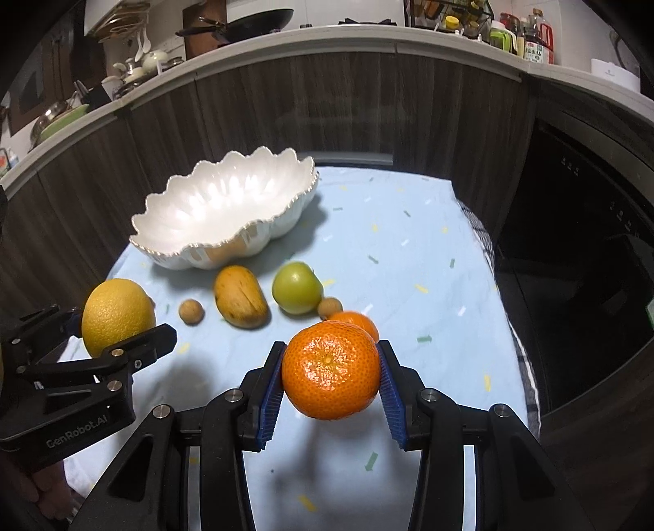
Relative position in the image: is the green fruit at (296, 286) right or left of the lemon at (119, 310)?
Options: right | left
=> right
From the camera's view, to reach the lemon, which way must the pale blue cloth at (391, 244) travel horizontally?
Options: left | right
=> left
Does the green fruit at (296, 286) have a width smaller than 60 mm?
Options: Yes | No
=> Yes
Seen from the camera, does the pale blue cloth at (391, 244) appear closer or farther than the lemon?
Options: closer | farther
=> farther
